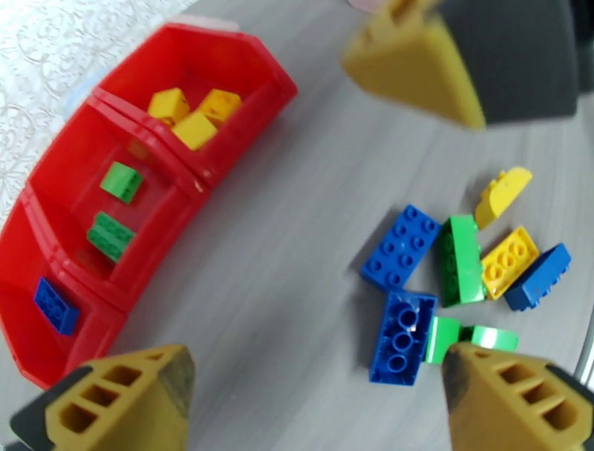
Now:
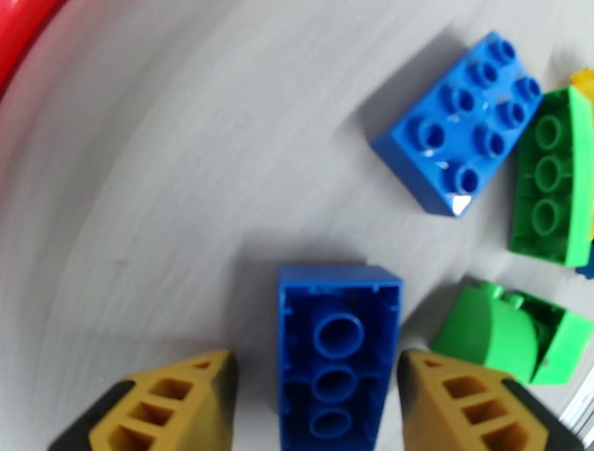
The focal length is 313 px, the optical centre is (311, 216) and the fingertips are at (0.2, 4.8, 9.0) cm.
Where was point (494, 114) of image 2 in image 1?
[409, 246]
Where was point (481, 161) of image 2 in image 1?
[401, 270]
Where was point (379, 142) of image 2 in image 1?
[361, 274]
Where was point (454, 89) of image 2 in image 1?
[385, 243]
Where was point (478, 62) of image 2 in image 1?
[397, 226]
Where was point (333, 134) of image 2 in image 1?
[342, 275]
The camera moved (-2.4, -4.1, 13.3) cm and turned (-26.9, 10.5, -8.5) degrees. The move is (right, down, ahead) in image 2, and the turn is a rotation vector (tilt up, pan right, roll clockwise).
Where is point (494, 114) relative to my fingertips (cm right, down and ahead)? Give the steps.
Same point in image 1: (409, 246)
Lens distortion: too large to triangulate
Estimated depth: about 8.0 cm
Right of the camera: about 5.7 cm
Down from the camera: about -3.2 cm
From the fingertips = (right, down, depth) - fingertips = (5.7, -3.2, 8.0) - (0.2, 4.8, 9.0) = (5.5, -8.0, -1.0) cm
Would closing now pinch that exact spot? no
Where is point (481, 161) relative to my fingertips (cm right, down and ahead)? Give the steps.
Same point in image 1: (401, 270)
Lens distortion: too large to triangulate
Estimated depth: about 8.0 cm
Right of the camera: about 5.0 cm
Down from the camera: about -1.6 cm
From the fingertips = (right, down, depth) - fingertips = (5.0, -1.6, 8.0) - (0.2, 4.8, 9.0) = (4.8, -6.4, -1.0) cm
Would closing now pinch that exact spot? no
